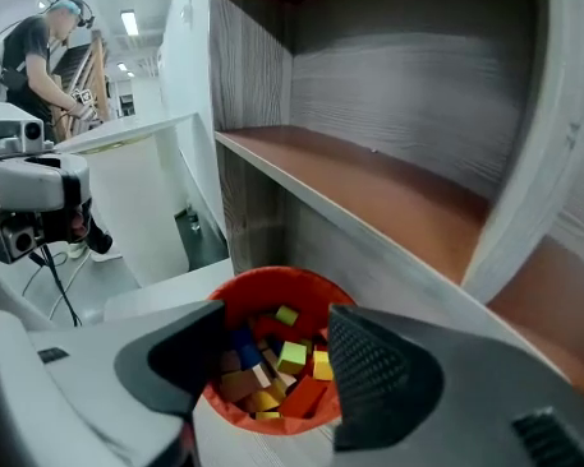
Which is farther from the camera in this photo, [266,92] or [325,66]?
[266,92]

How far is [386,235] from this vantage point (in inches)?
3.13

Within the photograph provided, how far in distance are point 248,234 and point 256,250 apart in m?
0.055

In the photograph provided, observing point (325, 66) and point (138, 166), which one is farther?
point (138, 166)

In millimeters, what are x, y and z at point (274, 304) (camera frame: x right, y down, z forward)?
(-26, 108, 288)

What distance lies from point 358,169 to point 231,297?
20.5 centimetres

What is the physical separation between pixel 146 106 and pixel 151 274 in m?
4.861

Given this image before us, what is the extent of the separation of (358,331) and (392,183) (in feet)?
0.327

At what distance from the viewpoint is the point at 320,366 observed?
235mm

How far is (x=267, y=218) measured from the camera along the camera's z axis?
389 millimetres

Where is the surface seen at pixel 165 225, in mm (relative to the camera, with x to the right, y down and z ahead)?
(-538, -24, 724)

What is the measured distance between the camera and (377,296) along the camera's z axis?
268 millimetres

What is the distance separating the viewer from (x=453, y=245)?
0.075m

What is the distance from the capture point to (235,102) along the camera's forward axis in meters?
0.226

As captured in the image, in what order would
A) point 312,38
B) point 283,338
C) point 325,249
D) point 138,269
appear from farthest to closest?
1. point 138,269
2. point 325,249
3. point 283,338
4. point 312,38

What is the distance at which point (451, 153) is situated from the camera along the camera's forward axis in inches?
5.12

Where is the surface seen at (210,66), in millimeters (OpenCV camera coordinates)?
(-105, -213, 180)

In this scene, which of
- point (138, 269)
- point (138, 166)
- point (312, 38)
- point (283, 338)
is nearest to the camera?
point (312, 38)

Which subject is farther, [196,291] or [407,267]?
[196,291]

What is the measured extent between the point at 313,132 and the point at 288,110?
7.4cm

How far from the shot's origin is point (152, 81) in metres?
2.957

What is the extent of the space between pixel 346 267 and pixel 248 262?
226 mm

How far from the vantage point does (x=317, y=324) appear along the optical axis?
0.904ft
